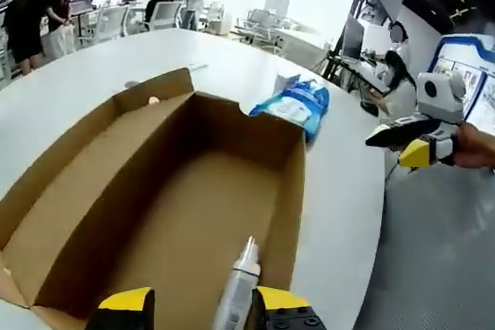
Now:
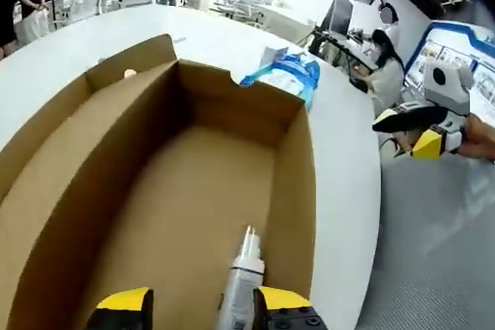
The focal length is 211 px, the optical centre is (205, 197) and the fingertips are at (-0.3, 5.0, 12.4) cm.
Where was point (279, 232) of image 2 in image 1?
[275, 241]
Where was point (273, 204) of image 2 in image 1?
[274, 218]
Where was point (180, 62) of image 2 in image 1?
[197, 94]
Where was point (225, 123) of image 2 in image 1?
[237, 147]
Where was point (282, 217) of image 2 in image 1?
[278, 229]
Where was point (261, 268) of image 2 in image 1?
[257, 271]
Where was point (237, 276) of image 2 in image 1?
[237, 276]
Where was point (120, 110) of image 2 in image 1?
[144, 136]
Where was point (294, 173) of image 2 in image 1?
[290, 192]
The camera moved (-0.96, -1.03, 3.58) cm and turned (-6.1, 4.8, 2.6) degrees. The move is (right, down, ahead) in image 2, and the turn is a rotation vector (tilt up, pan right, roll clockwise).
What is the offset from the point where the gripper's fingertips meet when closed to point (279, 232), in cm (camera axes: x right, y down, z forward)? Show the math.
Same point in image 1: (275, 241)
Lens distortion: small
Corrected for the turn = (275, 241) rotated by (6.1, -4.8, -2.6) degrees = (256, 215)
Shift in x = 256 - 279 = -23 px
Pixels from centre = 256 - 205 = 51 px
Depth = (focal length × move right - pixels from centre × move ahead) / shift = (211 × (-0.96) - 51 × 3.58) / (-23) = (-202.56 - 182.58) / (-23) = -385.14 / (-23) = 16.7 cm
Right of the camera ≈ 6.2 cm
Down from the camera ≈ 3.0 cm
Offset = (right, down, depth) - fingertips = (6.2, 3.0, 16.7) - (-0.3, 5.0, 12.4) = (6.5, -2.0, 4.3) cm
Between the fingers? no
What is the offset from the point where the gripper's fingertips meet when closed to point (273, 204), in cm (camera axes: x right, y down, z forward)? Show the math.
Same point in image 1: (274, 218)
Lens distortion: small
Corrected for the turn = (274, 218) rotated by (6.1, -4.8, -2.6) degrees = (255, 193)
Shift in x = 255 - 273 = -18 px
Pixels from centre = 255 - 205 = 50 px
Depth = (focal length × move right - pixels from centre × move ahead) / shift = (211 × (-0.96) - 50 × 3.58) / (-18) = (-202.56 - 179) / (-18) = -381.56 / (-18) = 21.2 cm
Right of the camera ≈ 7.0 cm
Down from the camera ≈ 0.8 cm
Offset = (right, down, depth) - fingertips = (7.0, 0.8, 21.2) - (-0.3, 5.0, 12.4) = (7.3, -4.2, 8.8) cm
Between the fingers? no
